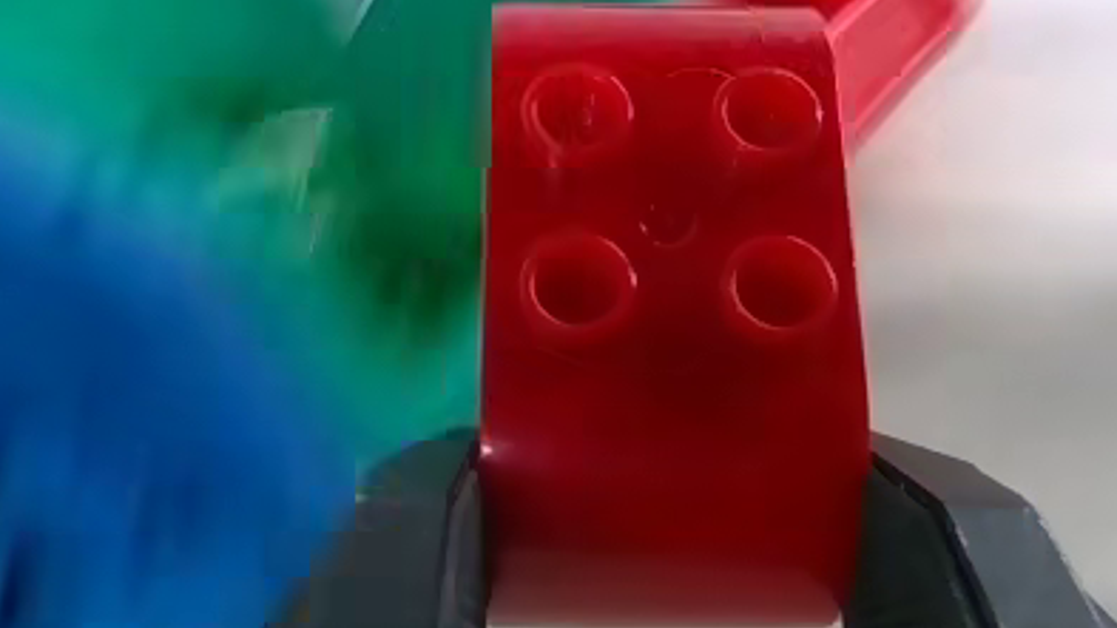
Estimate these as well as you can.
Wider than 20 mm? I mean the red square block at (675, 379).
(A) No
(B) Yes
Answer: (B)
